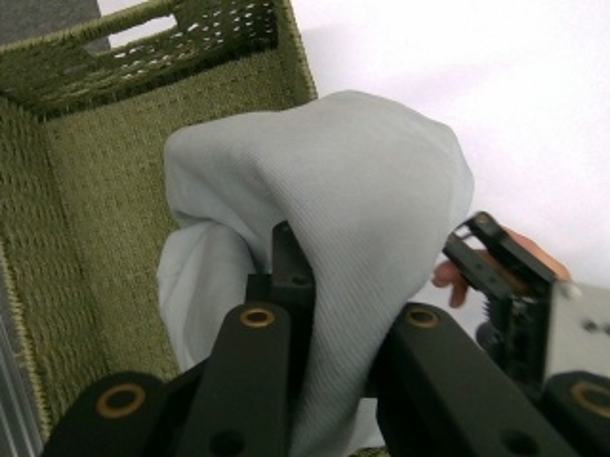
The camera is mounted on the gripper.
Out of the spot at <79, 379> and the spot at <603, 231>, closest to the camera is the spot at <79, 379>.
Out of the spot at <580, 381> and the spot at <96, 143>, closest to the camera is the spot at <580, 381>.
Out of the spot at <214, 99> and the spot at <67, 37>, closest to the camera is the spot at <67, 37>.
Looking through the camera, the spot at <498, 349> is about 23.8 cm away.
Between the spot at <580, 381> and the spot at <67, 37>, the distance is 36.6 cm.
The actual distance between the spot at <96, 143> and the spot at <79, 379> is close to 22.3 cm.
